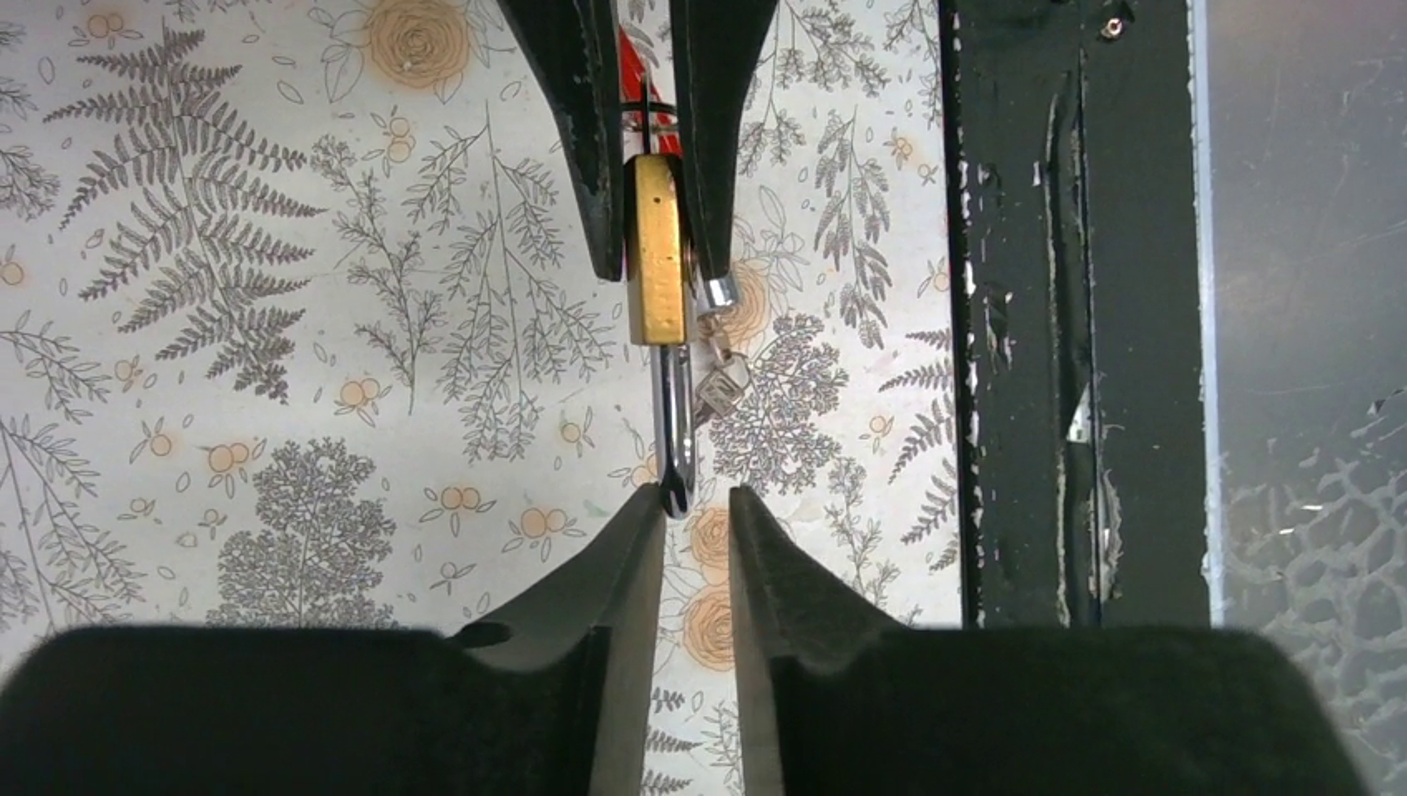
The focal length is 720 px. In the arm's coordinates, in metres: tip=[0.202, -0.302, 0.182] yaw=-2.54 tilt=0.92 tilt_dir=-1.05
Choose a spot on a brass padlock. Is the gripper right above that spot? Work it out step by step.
Brass padlock: pixel (657, 232)
Going straight down, the gripper lands at: (658, 463)
Error right in the image ≈ -0.010 m
Error up in the image ≈ 0.046 m
Image right, in the arm's axes = (cos(yaw), sin(yaw)) = (cos(-2.54), sin(-2.54)) = (-0.824, -0.566)
Image up, in the arm's axes = (-sin(yaw), cos(yaw)) = (0.566, -0.824)
Move = error right × image right + error up × image up = -0.010 × (-0.824, -0.566) + 0.046 × (0.566, -0.824) = (0.034, -0.032) m
Goal = tip + move = (0.202, -0.302) + (0.034, -0.032) = (0.236, -0.334) m
Length of the move = √(0.034² + (-0.032)²) = 0.047 m
Lined up (within 0.02 m)? 0.047 ≥ 0.02, so no
